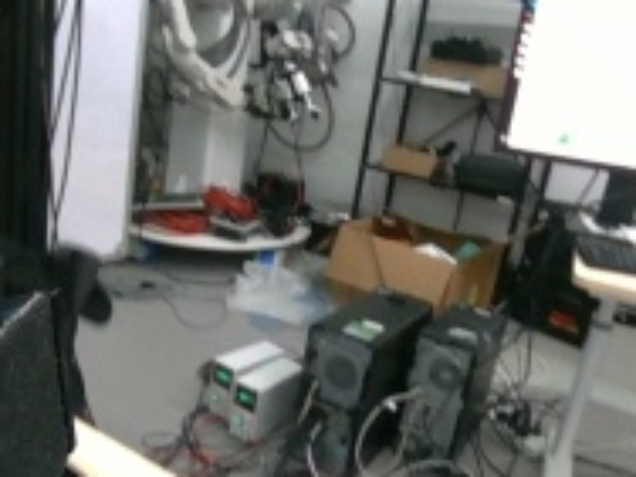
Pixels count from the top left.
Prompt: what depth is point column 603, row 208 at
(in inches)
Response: 70 inches

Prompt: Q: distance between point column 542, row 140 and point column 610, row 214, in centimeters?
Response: 27 centimeters

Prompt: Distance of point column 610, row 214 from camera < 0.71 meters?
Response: No

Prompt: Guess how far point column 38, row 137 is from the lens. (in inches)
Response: 54 inches

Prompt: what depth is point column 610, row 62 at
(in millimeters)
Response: 1602 millimeters

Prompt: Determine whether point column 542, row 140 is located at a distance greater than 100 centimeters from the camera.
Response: Yes

